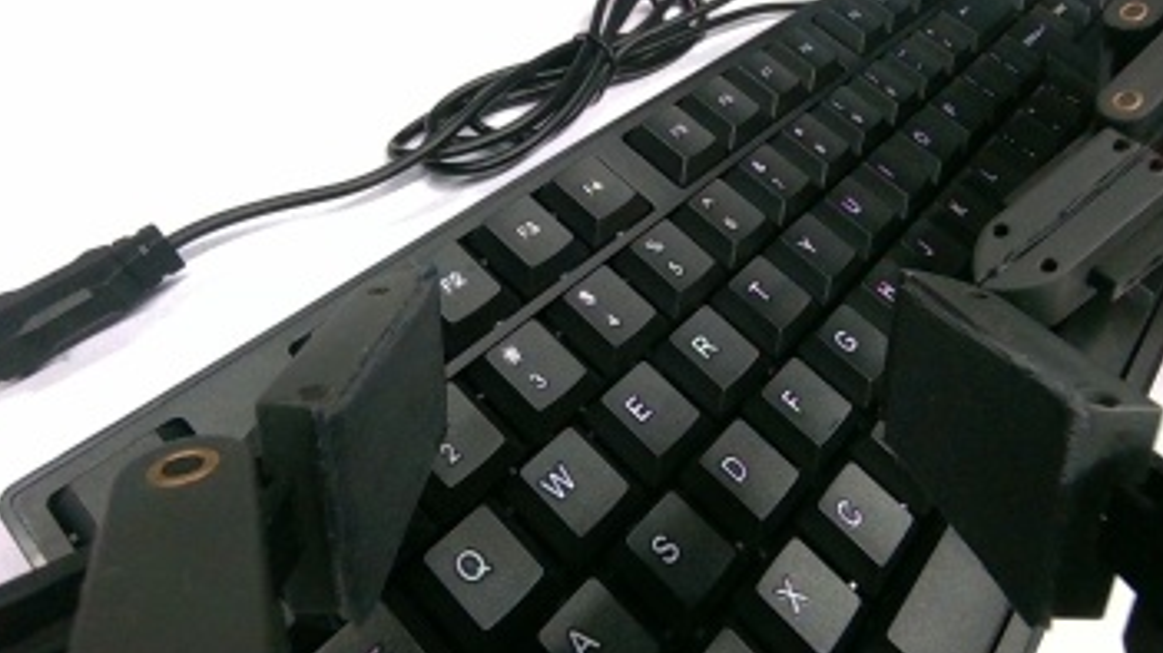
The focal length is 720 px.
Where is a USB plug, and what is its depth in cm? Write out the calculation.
Pixel: (34, 319)
Edge pixels: (21, 289), (53, 354)
Size in the image = sqrt((53 - 21)^2 + (354 - 289)^2) = 72 px
Physical size ≈ 1.3 cm
Distance = focal length * physical size / size in the image = 720 * 1.3 / 72 = 13.0 cm
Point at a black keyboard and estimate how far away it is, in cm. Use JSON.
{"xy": [677, 518], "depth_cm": 11.6}
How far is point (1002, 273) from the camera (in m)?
0.139
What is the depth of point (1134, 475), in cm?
6.3
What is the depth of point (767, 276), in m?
0.148
